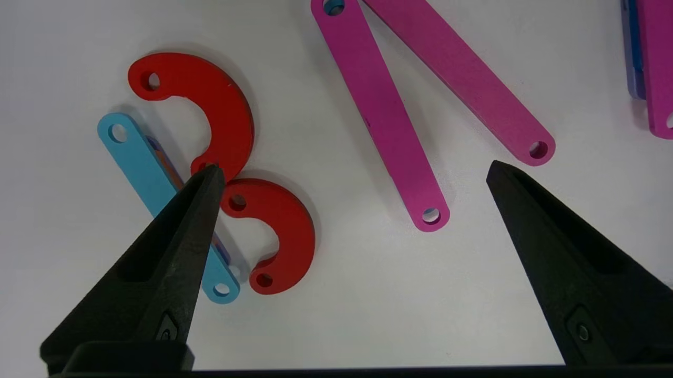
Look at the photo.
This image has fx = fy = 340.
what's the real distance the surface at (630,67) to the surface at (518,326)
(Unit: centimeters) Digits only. 16
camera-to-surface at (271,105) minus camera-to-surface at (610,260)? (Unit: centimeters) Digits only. 9
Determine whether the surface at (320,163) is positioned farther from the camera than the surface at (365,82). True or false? True.
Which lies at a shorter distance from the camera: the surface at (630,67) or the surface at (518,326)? surface at (630,67)
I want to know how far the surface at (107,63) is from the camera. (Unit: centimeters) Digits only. 17
